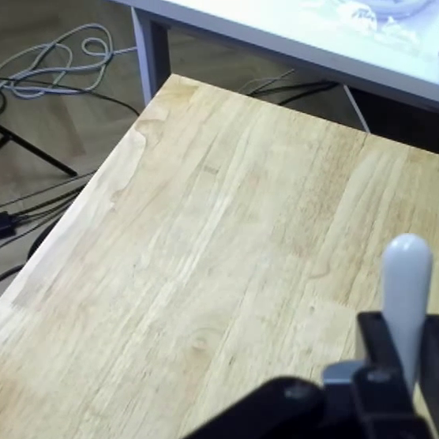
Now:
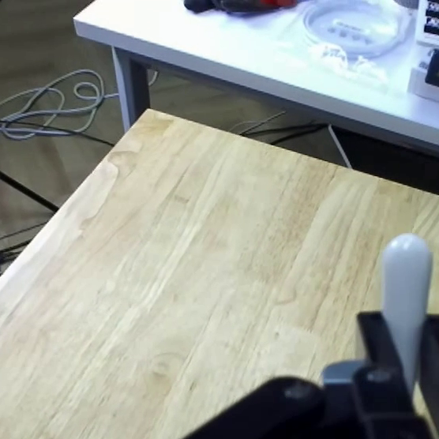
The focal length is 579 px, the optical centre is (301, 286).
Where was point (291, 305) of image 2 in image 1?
[325, 279]
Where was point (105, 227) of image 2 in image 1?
[136, 199]
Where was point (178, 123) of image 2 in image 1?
[203, 89]
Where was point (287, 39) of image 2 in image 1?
[314, 0]
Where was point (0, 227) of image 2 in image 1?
[14, 190]
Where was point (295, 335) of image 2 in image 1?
[330, 309]
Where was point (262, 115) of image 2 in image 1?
[275, 73]
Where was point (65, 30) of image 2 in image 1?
out of view
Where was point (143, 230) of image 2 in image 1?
[174, 203]
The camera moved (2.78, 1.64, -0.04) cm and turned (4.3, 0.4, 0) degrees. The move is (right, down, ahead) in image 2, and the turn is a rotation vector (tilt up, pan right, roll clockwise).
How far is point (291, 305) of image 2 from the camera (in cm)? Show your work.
Same point in image 1: (325, 279)
Lens distortion: small
With the camera's turn undone = (325, 279) rotated by (-4.3, -0.4, 0) degrees = (321, 322)
Disparity in x = 321 − 291 = 30 px
Pixels from centre = 321 − 301 = 20 px
Depth = (focal length × move right − pixels from centre × move ahead) / disparity = (579 × 2.78 − 20 × (-0.04)) / 30 = (1609.62 − (-0.8)) / 30 = 1610.42 / 30 = 53.7 cm
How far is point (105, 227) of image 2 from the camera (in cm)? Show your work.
Same point in image 1: (136, 199)
Lens distortion: small
With the camera's turn undone = (136, 199) rotated by (-4.3, -0.4, 0) degrees = (133, 243)
Disparity in x = 133 − 105 = 28 px
Pixels from centre = 133 − 301 = -168 px
Depth = (focal length × move right − pixels from centre × move ahead) / disparity = (579 × 2.78 − (-168) × (-0.04)) / 28 = (1609.62 − 6.72) / 28 = 1602.9 / 28 = 57.2 cm
